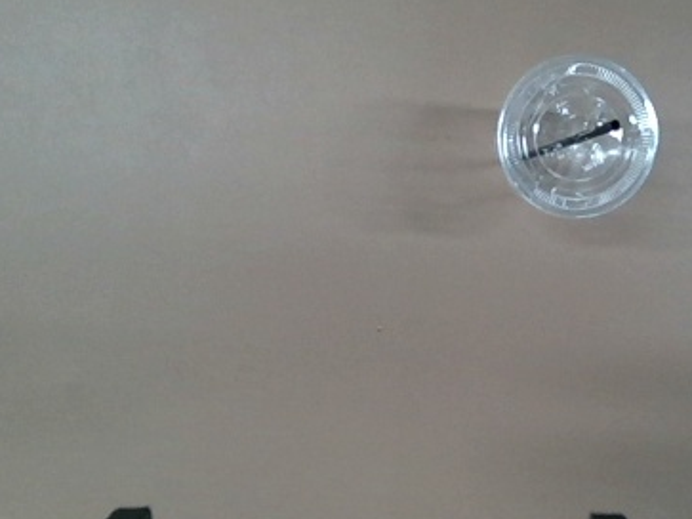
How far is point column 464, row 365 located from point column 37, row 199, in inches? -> Straight line: 14.7 in.
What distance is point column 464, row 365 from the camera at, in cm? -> The depth is 60.1 cm.
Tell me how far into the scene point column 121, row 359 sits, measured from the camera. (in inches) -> I'd say 24.9 in.
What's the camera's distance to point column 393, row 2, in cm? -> Depth: 57.8 cm.
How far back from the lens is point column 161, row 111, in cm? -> Around 60.8 cm.
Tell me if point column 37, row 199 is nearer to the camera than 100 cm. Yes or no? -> yes
